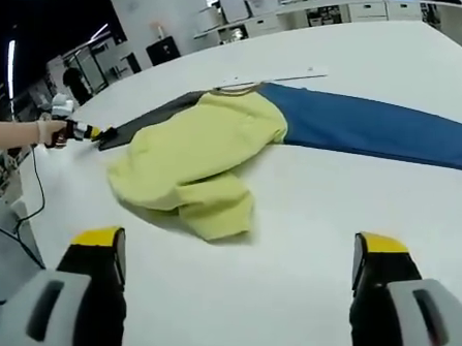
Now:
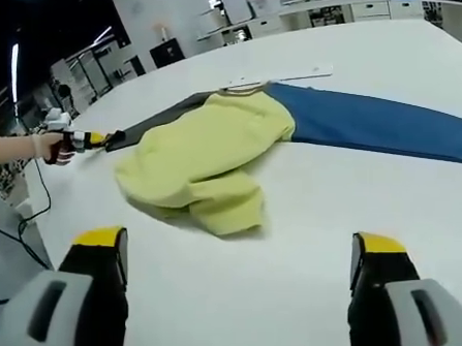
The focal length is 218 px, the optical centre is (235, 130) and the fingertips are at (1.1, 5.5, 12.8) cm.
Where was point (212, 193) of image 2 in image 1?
[201, 197]
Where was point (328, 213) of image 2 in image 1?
[319, 219]
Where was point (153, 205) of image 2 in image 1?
[144, 207]
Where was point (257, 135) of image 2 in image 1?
[249, 137]
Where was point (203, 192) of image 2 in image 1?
[191, 195]
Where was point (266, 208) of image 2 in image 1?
[255, 213]
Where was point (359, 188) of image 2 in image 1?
[352, 193]
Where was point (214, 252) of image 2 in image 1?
[204, 256]
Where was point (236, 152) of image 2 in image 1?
[226, 154]
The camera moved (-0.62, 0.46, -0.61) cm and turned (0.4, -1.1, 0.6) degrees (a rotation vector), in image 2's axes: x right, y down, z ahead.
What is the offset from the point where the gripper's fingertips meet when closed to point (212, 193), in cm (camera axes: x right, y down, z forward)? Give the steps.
Match in image 1: (201, 197)
Lens distortion: small
With the camera's turn undone = (201, 197) rotated by (-0.4, 1.1, -0.6) degrees = (206, 199)
Shift in x = 206 − 212 = -6 px, too small to triangulate
Estimated depth ≈ 21.7 cm
Right of the camera ≈ -2.4 cm
Down from the camera ≈ 6.5 cm
Offset = (right, down, depth) − fingertips = (-2.4, 6.5, 21.7) − (1.1, 5.5, 12.8) = (-3.5, 1.0, 8.9) cm
If I closed now, would that point be between the fingertips? no
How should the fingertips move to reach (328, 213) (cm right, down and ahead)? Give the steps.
Match in image 1: (319, 219)
Lens distortion: too large to triangulate
Estimated depth ≈ 18.5 cm
Right of the camera ≈ 8.9 cm
Down from the camera ≈ 7.9 cm
Offset = (right, down, depth) − fingertips = (8.9, 7.9, 18.5) − (1.1, 5.5, 12.8) = (7.8, 2.4, 5.7) cm
If I closed now, would that point be between the fingertips? no
